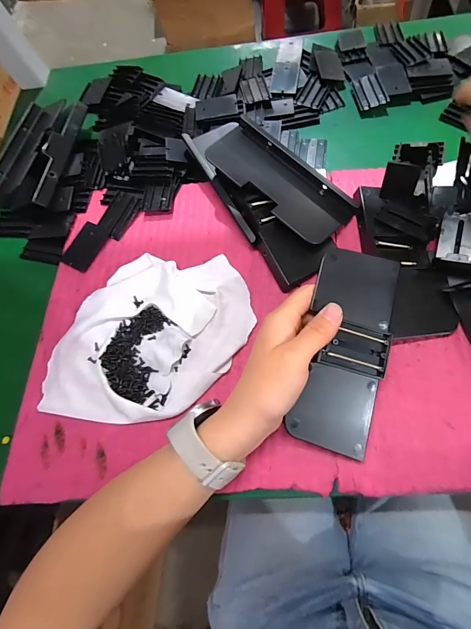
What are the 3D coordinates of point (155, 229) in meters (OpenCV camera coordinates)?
(-0.092, -0.103, 0.403)

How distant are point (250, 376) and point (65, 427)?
0.666ft

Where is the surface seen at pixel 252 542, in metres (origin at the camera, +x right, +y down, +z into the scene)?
(0.026, 0.289, 0.490)

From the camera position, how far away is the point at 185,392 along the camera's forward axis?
1.105 feet

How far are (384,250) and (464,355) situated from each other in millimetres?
118

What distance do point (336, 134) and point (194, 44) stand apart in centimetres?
114.4

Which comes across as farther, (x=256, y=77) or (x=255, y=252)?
(x=256, y=77)

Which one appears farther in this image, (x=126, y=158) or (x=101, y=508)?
(x=126, y=158)

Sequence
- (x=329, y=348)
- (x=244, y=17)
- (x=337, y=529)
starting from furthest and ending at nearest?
1. (x=244, y=17)
2. (x=337, y=529)
3. (x=329, y=348)

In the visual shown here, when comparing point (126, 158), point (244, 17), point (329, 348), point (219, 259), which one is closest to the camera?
point (329, 348)

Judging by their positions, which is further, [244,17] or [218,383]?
[244,17]

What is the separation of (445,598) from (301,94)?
0.623 metres

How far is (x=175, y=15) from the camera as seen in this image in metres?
1.096

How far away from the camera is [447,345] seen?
12.01 inches

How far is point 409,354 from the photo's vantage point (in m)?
0.310

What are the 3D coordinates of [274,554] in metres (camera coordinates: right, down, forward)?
(0.053, 0.295, 0.476)

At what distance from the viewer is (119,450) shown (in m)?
0.342

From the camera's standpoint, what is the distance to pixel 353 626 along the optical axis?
0.380 metres

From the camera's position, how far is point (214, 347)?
0.344 metres

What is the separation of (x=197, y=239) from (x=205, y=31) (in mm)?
1232

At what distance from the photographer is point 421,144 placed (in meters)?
0.323

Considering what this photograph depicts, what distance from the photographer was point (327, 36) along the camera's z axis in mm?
441

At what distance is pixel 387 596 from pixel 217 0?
158.2 centimetres
